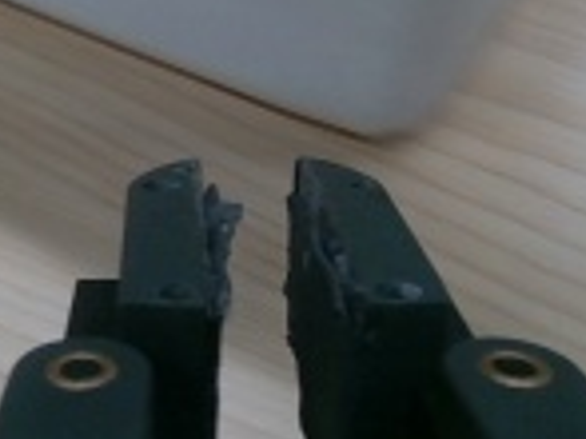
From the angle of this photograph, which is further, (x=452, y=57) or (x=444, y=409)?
(x=452, y=57)

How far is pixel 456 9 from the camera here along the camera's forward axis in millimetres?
165

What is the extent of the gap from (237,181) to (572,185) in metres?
0.066

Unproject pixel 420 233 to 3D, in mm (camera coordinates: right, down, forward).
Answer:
(23, 2, 168)

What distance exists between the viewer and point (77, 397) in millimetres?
67

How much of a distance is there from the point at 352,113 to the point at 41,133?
65mm

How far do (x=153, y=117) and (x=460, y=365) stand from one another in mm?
121

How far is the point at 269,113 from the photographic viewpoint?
18.5 cm

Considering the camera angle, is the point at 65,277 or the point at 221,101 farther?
the point at 221,101

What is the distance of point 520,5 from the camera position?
212mm

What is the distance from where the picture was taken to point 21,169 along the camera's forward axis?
0.171 metres

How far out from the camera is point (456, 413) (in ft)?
0.232

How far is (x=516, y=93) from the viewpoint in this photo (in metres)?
0.194

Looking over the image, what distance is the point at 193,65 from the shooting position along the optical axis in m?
0.186

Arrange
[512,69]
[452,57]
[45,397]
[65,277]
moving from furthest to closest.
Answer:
[512,69]
[452,57]
[65,277]
[45,397]

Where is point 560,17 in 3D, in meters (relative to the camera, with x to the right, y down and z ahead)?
(0.062, -0.047, 0.210)

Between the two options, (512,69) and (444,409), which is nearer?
(444,409)

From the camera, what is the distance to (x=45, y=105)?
18.2 centimetres

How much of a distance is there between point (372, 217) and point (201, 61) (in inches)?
4.06

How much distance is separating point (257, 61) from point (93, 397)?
0.387 ft

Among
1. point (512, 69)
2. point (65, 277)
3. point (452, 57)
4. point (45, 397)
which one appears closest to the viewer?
point (45, 397)

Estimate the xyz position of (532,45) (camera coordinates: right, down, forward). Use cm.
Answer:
(5.3, -4.0, 20.4)

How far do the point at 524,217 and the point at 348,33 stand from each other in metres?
0.049
